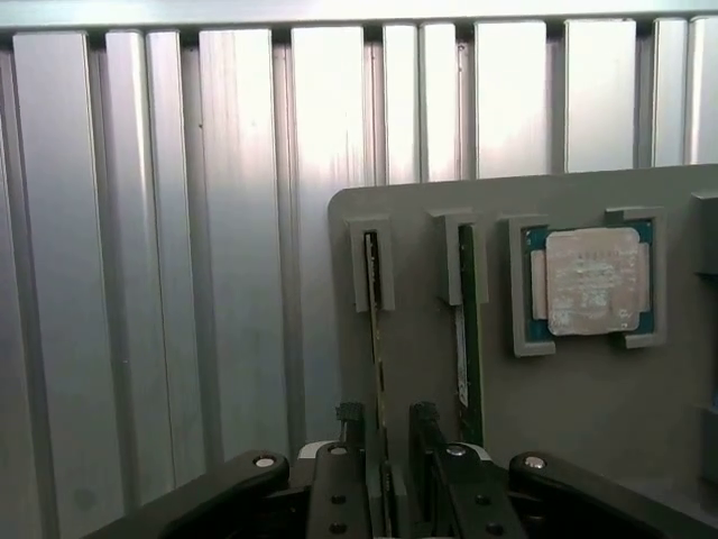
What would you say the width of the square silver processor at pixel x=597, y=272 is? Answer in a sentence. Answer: A grasp on the square silver processor at pixel x=597, y=272 requires a jaw opening of about 41 millimetres.
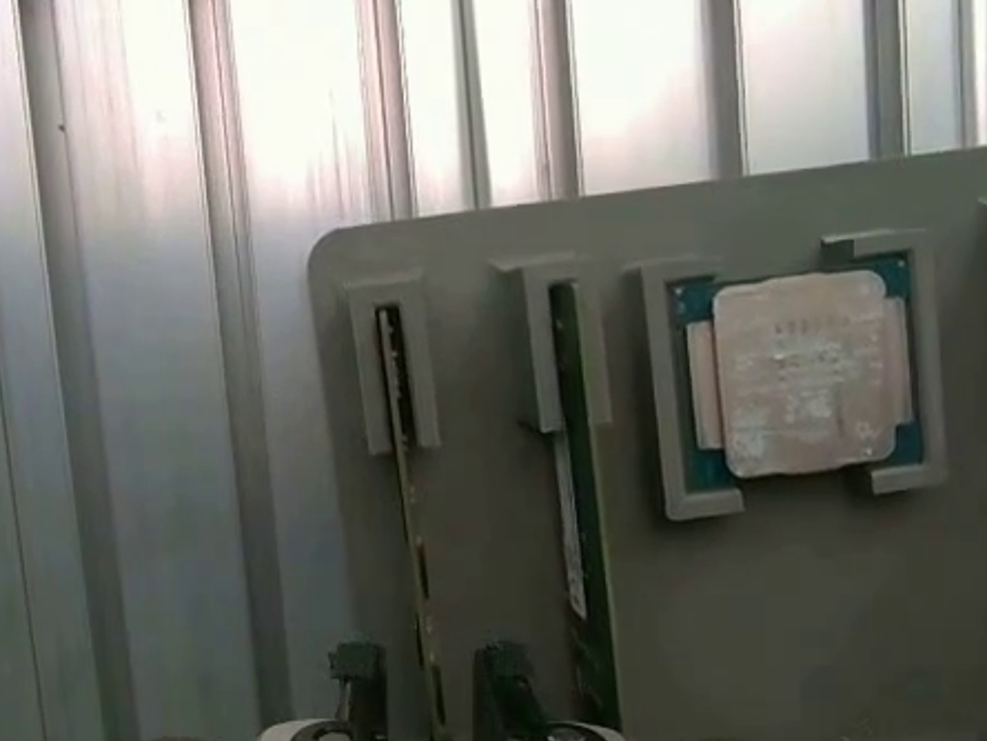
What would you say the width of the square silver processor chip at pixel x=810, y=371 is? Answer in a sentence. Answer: A grasp on the square silver processor chip at pixel x=810, y=371 requires a jaw opening of about 41 millimetres.
